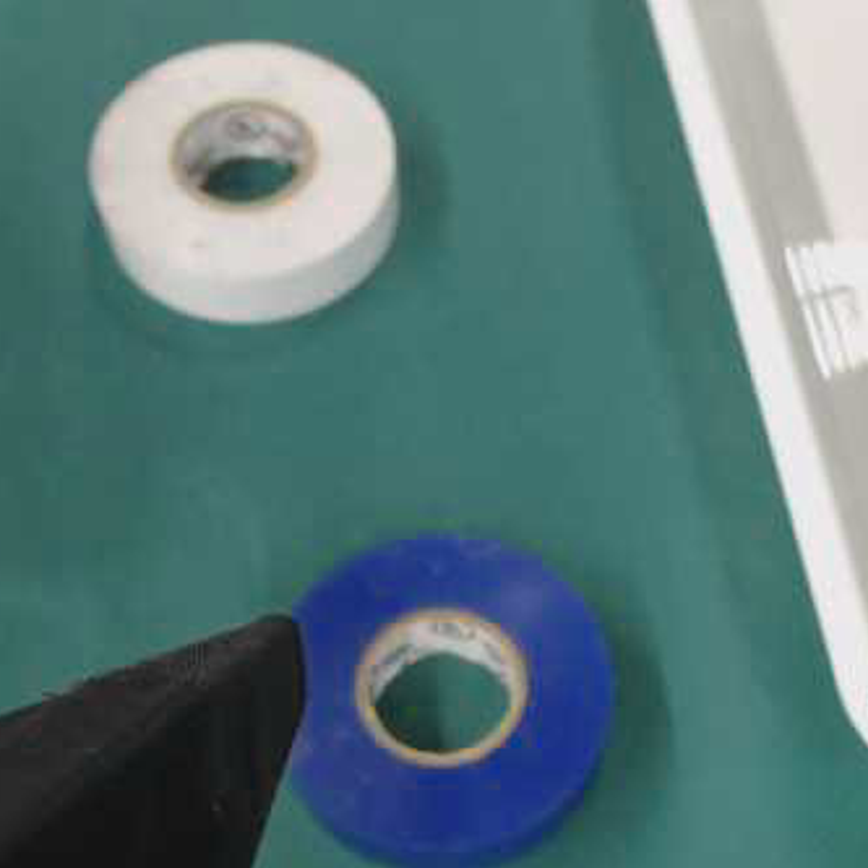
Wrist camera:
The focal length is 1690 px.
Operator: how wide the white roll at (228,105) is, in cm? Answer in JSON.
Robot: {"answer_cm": 7.5}
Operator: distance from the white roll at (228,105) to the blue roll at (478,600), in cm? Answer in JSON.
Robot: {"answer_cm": 15.7}
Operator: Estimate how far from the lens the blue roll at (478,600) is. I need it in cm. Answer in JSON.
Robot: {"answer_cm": 37.9}
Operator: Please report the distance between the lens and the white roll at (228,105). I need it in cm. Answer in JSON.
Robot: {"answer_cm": 43.7}
